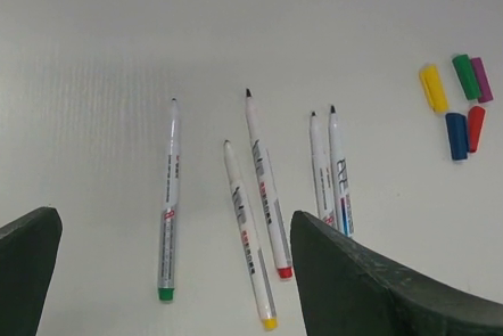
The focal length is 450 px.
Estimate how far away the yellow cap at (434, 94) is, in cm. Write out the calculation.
Real span ≈ 4.3 cm
Endpoints: (425, 65), (441, 112)
Span in the image = √((441 − 425)² + (112 − 65)²) = 50 px
Distance from the camera = focal length × real span / span in the image = 450 × 4.3 / 50 = 38.7 cm
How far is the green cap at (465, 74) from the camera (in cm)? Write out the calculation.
Real span ≈ 4.2 cm
Endpoints: (458, 54), (475, 98)
Span in the image = √((475 − 458)² + (98 − 54)²) = 47 px
Distance from the camera = focal length × real span / span in the image = 450 × 4.2 / 47 = 40.2 cm
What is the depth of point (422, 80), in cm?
38.2
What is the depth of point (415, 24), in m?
0.390
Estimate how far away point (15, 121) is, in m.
0.264
